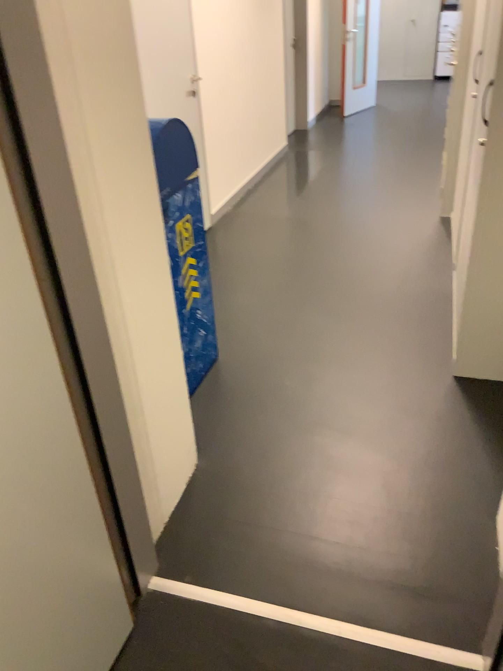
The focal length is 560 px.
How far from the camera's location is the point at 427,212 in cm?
415

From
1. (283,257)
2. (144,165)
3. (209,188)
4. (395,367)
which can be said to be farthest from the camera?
(209,188)

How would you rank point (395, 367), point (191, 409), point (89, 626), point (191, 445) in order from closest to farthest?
point (89, 626) → point (191, 445) → point (191, 409) → point (395, 367)

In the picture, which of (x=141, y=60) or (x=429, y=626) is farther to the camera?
(x=141, y=60)

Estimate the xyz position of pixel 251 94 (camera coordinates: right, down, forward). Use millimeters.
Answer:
(10, -1979, 4711)

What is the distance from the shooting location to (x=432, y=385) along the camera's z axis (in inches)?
92.5

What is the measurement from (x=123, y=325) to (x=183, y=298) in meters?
0.78

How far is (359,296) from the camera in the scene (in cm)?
308

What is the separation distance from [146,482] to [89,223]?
0.74m

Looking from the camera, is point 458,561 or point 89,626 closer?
point 89,626

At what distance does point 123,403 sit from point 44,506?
36 cm

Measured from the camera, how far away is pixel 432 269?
3.32 metres

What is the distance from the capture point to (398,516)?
176 centimetres

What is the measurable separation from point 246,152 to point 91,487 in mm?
3973

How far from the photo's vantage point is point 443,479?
74.2 inches

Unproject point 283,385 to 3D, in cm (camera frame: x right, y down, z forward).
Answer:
(14, 25, 241)

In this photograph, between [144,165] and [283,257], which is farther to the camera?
[283,257]

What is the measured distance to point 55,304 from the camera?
1049 mm

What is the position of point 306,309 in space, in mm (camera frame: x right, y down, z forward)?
(302, -102, 2992)

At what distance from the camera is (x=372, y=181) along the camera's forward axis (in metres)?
4.92

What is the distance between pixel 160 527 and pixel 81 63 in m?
1.29

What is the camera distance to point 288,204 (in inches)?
179

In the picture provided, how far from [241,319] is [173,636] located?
171 centimetres
